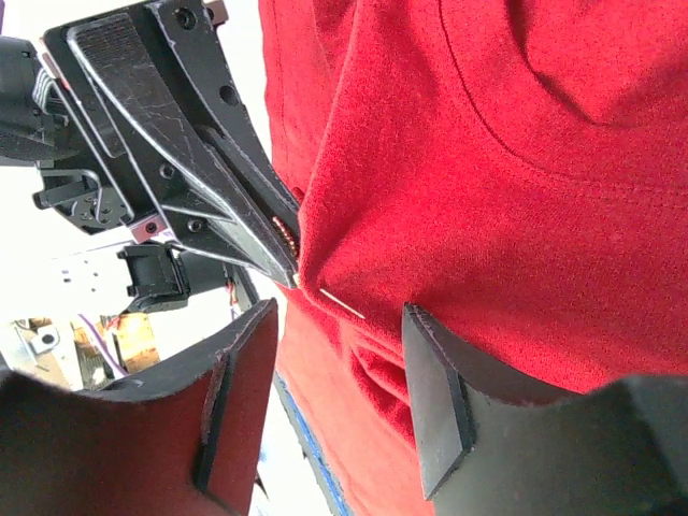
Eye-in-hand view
<question>Does the point at x=44, y=403 or the point at x=282, y=461 sit farther from the camera?</question>
<answer>Looks like the point at x=282, y=461.</answer>
<question>Is the point at x=406, y=17 located more distant from the camera compared to the point at x=373, y=428? (Y/N)</question>
<answer>N</answer>
<question>Farther one, the point at x=561, y=419 or the point at x=629, y=56?</question>
<answer>The point at x=629, y=56 is further away.</answer>
